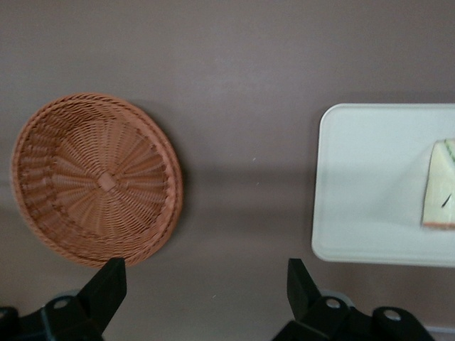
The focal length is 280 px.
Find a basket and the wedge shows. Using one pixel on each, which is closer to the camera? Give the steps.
Basket: pixel (96, 178), depth ≈ 48.8 cm
Wedge shows: pixel (441, 183), depth ≈ 42.8 cm
Compare the depths: 42.8 < 48.8
Closer: wedge shows
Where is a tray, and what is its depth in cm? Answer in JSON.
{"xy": [370, 178], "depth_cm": 45.5}
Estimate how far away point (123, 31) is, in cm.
44.8
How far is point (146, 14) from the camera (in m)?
0.440
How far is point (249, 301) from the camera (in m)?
0.524
